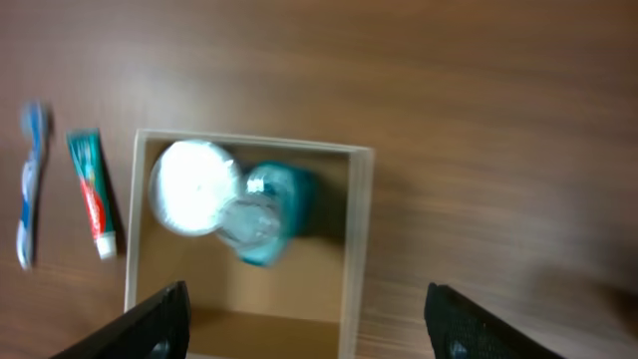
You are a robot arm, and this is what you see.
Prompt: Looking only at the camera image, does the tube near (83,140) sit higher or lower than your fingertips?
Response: higher

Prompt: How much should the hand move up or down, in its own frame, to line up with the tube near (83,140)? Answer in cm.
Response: down by 4.3

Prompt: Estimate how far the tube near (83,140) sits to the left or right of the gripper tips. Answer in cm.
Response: left by 27.3

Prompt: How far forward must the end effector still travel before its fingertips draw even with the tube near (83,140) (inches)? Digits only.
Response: 11.2

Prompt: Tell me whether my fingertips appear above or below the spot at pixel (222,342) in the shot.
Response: above

